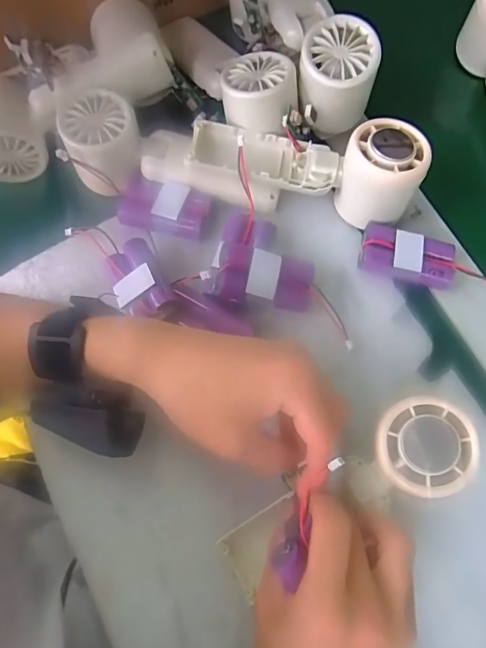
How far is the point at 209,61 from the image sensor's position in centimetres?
37.4

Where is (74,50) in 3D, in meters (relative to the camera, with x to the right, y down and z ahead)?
(-0.130, -0.209, 0.368)

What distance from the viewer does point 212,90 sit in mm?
369

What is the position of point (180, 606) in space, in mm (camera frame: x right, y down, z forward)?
(-39, 180, 263)

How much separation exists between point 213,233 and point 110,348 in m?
0.134

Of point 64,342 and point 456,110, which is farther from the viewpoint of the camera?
point 456,110

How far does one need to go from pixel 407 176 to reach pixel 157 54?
0.200m

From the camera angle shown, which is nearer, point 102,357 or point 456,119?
point 102,357

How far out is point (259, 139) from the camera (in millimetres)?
339

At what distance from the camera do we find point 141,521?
0.282 meters

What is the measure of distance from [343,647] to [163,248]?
0.278m

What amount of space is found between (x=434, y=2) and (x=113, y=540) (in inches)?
52.10

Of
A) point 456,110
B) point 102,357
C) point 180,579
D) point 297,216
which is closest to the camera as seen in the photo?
point 102,357

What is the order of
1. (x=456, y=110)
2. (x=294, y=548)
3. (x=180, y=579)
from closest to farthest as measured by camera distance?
(x=294, y=548), (x=180, y=579), (x=456, y=110)

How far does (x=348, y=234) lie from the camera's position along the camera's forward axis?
0.337 meters

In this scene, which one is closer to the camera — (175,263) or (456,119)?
(175,263)

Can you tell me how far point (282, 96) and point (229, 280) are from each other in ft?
0.445

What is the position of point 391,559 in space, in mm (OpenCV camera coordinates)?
(74, 117, 204)

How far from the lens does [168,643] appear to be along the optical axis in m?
0.256

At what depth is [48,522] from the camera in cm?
33.2

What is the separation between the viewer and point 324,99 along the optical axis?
328mm

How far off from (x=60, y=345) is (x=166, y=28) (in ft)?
1.027

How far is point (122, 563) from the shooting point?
273 mm
